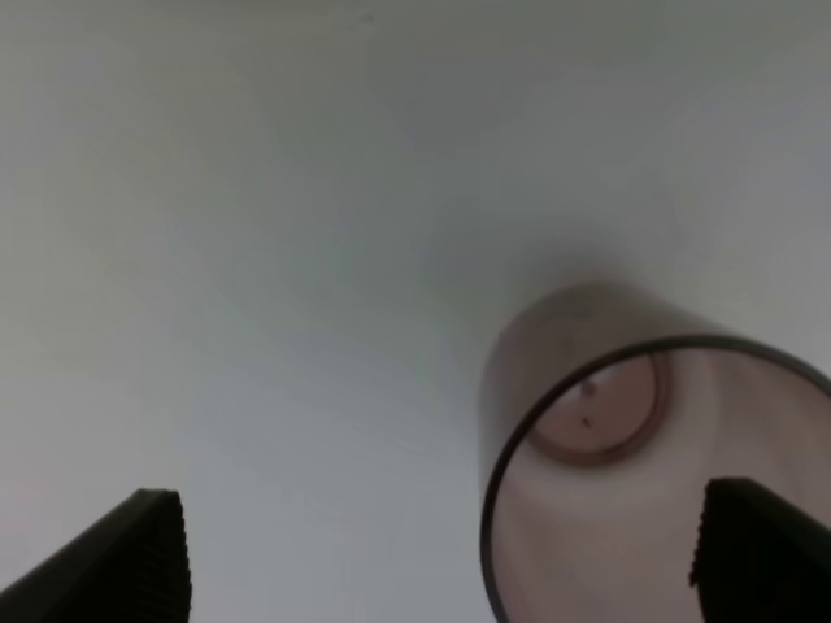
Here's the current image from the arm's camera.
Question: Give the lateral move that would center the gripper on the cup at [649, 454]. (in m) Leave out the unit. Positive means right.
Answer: 0.062

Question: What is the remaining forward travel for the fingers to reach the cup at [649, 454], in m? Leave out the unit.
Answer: 0.089

